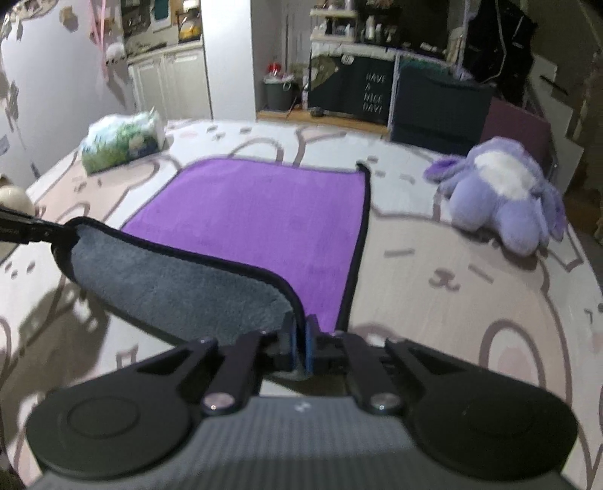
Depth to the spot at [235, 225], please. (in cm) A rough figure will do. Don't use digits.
Thirty-two centimetres

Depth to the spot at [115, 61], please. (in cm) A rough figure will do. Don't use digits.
Seventy-five centimetres

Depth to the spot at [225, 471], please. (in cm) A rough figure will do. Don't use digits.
Four centimetres

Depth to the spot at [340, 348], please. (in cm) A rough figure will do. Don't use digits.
Nine centimetres

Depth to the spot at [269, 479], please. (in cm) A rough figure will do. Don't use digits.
Four centimetres

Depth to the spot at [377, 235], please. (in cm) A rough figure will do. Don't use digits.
Thirty-one centimetres

